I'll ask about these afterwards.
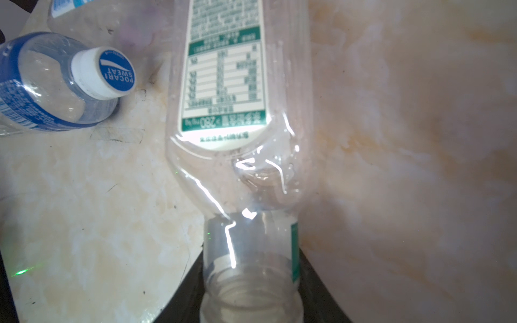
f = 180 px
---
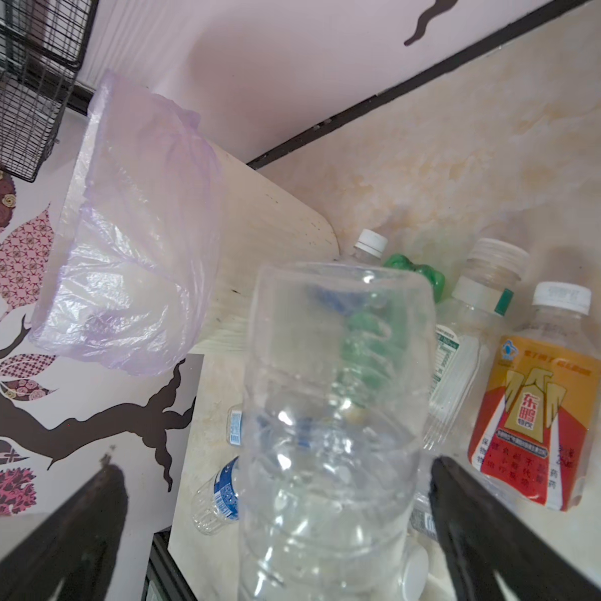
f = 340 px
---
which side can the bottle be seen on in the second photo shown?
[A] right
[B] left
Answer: [A]
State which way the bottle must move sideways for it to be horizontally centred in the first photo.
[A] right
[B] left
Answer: [A]
